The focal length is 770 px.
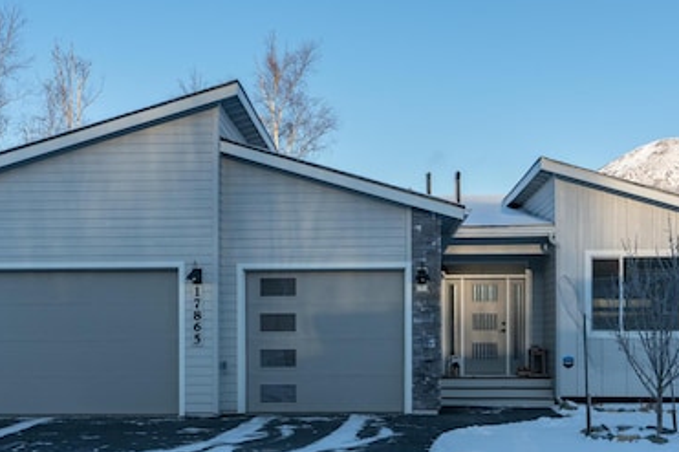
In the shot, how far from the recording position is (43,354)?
1132cm

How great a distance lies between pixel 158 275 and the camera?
37.7 ft

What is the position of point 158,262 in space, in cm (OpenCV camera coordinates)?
(-272, 55, 1136)

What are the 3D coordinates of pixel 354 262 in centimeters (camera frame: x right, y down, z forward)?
(22, 56, 1160)

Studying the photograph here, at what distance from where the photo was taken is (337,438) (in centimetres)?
937

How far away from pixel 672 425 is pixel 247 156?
7044 millimetres

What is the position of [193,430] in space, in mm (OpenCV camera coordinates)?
(-1942, 2718, 9963)

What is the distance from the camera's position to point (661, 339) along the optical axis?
966 cm

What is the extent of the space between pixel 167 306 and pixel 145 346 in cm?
69

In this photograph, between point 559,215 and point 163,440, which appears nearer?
point 163,440

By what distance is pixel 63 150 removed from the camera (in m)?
11.4

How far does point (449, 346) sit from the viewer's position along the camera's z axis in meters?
14.5

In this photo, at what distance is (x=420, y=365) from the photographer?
1150cm

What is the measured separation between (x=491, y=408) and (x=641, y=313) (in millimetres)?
2705

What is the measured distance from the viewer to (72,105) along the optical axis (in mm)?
23119

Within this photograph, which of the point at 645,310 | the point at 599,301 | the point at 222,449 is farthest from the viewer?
the point at 599,301

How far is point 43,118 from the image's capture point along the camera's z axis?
23.2 metres

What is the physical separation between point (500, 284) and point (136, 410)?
7082 mm

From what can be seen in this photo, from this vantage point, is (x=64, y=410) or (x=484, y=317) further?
(x=484, y=317)

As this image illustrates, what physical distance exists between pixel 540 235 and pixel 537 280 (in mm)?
1510

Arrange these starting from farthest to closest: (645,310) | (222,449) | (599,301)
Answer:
(599,301) > (645,310) > (222,449)

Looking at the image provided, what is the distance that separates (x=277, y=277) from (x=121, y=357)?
8.64 feet

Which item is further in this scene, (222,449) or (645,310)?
(645,310)
